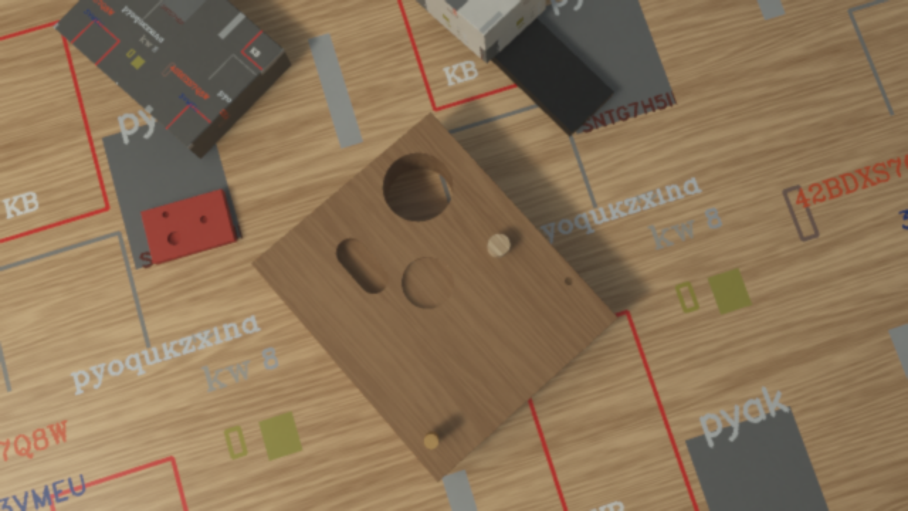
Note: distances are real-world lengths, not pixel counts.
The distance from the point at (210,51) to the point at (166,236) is 15 cm.
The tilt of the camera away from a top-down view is 8 deg.
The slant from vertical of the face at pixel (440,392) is 90 deg.
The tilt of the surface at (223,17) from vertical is 90 deg.
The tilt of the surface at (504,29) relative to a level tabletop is 81 deg.
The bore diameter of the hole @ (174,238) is 1 cm.
